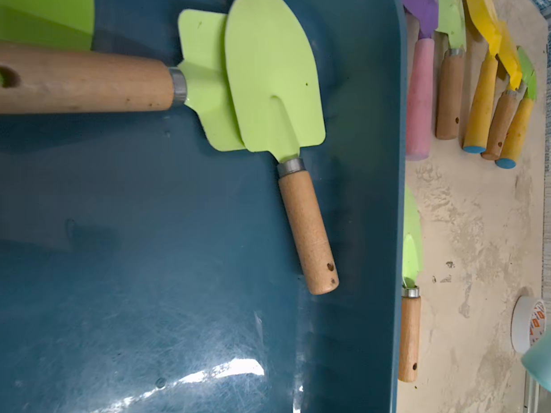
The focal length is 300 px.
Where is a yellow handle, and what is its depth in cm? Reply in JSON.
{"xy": [482, 102], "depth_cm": 36.6}
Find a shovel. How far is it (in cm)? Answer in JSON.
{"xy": [267, 48], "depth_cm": 18.5}
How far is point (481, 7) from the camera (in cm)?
34.8
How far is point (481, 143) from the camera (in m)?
0.363
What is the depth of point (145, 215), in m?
0.161
